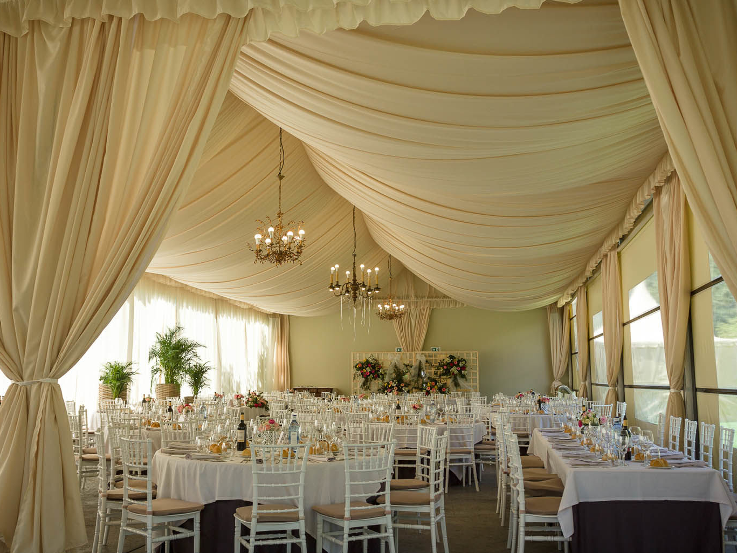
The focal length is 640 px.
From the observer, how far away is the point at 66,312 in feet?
12.9

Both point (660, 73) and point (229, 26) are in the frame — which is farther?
point (229, 26)

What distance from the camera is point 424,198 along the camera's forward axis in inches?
301

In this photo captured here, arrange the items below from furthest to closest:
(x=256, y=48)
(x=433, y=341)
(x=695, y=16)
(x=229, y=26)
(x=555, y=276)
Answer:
(x=433, y=341)
(x=555, y=276)
(x=256, y=48)
(x=229, y=26)
(x=695, y=16)

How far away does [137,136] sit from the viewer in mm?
3980

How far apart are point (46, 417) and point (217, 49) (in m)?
2.45

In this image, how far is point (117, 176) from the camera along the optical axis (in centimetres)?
401

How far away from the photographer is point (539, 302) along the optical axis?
1652 centimetres

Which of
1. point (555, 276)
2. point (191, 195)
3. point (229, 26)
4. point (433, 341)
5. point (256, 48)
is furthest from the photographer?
point (433, 341)

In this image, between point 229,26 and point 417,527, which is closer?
point 229,26

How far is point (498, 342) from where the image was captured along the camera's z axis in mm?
19855

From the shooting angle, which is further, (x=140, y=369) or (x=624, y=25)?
(x=140, y=369)

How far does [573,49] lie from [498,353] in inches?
646

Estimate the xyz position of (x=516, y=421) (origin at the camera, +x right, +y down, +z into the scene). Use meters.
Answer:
(2.38, 2.34, 10.59)

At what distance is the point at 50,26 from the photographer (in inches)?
159

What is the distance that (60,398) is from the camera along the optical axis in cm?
396

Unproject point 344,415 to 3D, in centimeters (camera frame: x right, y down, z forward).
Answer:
(-36, 204, 955)

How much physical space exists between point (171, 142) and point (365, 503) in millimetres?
3011

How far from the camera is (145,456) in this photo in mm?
5661

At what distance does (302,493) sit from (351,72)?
2.95 metres

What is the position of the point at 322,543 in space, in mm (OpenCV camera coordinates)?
(-344, 1974, 4829)

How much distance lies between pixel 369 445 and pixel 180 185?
227 centimetres

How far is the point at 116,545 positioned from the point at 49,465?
2159 millimetres
